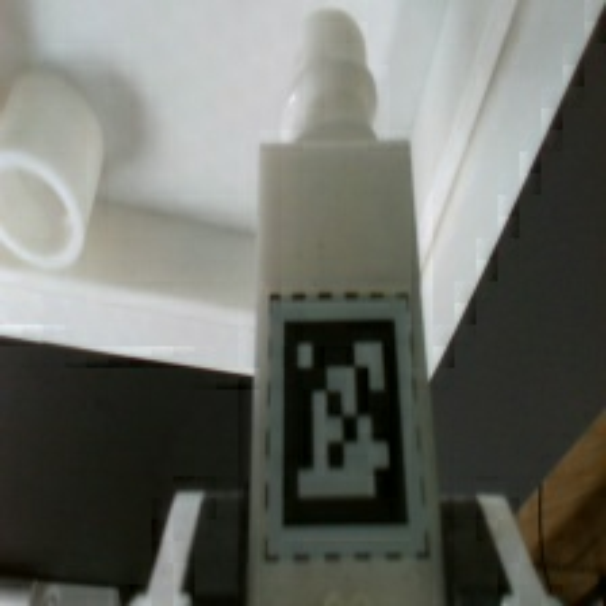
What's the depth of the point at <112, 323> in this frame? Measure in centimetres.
Roughly 17.6 cm

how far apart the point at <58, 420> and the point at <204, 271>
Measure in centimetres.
Roughly 14.2 cm

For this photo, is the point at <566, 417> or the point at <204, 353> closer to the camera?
The point at <204, 353>

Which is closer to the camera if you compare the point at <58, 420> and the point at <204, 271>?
The point at <204, 271>

